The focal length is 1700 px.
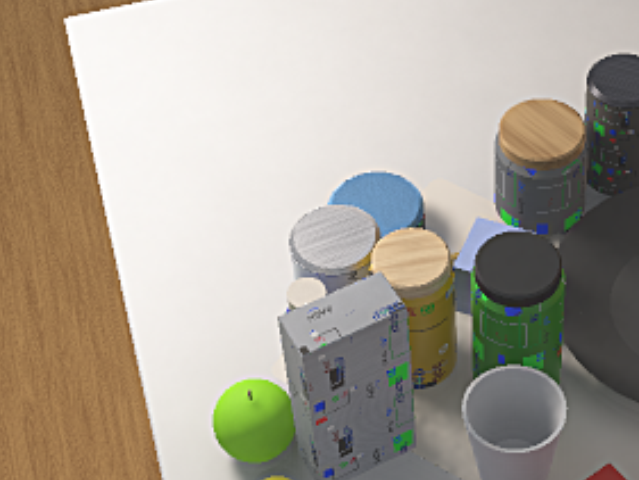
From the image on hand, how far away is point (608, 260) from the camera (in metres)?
1.451

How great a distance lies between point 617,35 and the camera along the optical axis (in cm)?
163.9

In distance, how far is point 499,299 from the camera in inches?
49.58

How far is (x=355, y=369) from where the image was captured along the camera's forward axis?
1.240m

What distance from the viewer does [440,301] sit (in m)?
1.307
